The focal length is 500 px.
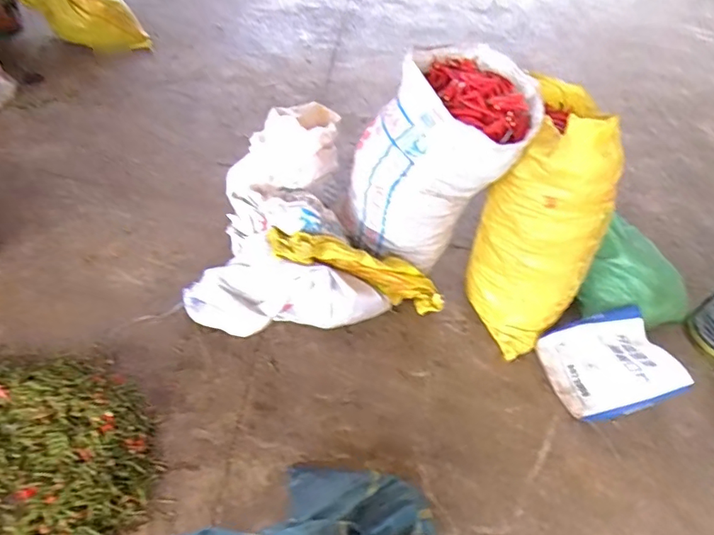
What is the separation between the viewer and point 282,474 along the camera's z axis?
1.310 m

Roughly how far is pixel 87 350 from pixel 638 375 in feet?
5.344

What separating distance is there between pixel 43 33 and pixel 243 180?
1.037 m

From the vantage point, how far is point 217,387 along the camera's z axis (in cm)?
143.9

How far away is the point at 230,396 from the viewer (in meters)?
1.428

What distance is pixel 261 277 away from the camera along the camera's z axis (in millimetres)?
1471

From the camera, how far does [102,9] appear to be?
194.1cm

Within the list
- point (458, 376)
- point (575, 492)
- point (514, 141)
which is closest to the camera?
point (514, 141)

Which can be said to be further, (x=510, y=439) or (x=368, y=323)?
(x=368, y=323)

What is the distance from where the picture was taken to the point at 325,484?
1.196 m

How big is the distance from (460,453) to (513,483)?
15.8 centimetres

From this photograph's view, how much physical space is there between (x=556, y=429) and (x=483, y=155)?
0.865m

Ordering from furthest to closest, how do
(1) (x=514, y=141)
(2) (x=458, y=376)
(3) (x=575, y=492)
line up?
(2) (x=458, y=376) > (3) (x=575, y=492) > (1) (x=514, y=141)

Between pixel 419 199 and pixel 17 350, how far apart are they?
1.159m

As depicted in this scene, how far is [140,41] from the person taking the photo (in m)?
2.154

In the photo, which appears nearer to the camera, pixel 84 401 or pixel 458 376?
pixel 84 401

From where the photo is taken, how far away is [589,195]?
4.394ft

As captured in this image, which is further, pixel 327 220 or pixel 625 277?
pixel 625 277

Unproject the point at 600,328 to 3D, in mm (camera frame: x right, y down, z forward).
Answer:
(805, 203, 1664)

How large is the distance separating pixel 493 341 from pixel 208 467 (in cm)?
100.5

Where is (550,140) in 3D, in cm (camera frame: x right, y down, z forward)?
(50.4, -33.0, 131.1)

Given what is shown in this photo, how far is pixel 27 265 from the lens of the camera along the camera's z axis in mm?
1500

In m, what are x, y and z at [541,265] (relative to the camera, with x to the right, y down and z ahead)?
(0.562, -0.007, 1.538)
